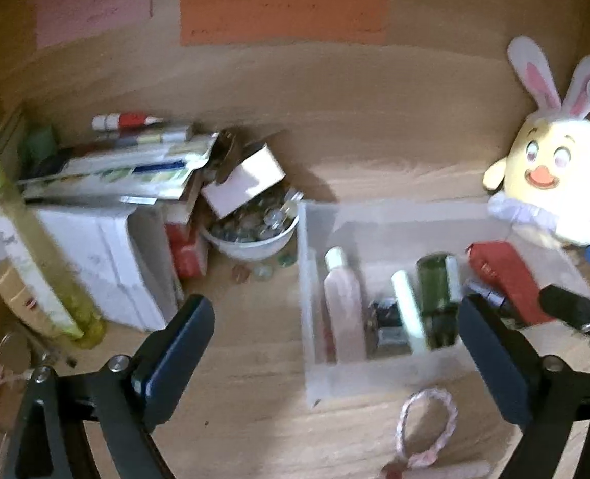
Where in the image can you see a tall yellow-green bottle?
(25, 238)

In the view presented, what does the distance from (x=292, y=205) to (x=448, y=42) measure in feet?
0.84

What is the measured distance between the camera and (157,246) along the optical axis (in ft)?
0.81

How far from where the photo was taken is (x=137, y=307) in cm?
24.5

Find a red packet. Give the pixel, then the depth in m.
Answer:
[505,279], 0.259 m

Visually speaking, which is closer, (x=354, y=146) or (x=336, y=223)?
(x=336, y=223)

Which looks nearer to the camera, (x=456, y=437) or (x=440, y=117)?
(x=456, y=437)

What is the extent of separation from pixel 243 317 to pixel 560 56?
52.8 centimetres

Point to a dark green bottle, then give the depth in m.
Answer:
(435, 294), 0.247 m

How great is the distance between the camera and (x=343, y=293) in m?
0.28

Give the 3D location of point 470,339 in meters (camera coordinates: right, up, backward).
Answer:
(0.058, -0.036, -0.091)

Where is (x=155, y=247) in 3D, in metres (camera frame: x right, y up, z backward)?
(-0.115, -0.009, -0.240)

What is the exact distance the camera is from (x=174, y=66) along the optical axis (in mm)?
263

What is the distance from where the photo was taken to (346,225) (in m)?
0.30

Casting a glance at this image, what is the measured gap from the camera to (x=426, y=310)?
0.25 metres

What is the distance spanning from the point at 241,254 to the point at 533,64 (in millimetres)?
408

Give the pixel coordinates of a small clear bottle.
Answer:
(342, 304)

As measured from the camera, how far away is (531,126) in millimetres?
293

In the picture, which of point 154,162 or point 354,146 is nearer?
point 154,162

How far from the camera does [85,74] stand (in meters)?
0.25

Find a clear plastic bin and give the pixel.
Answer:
(308, 289)

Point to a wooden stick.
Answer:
[447,474]

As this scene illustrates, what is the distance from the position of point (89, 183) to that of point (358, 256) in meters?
0.27
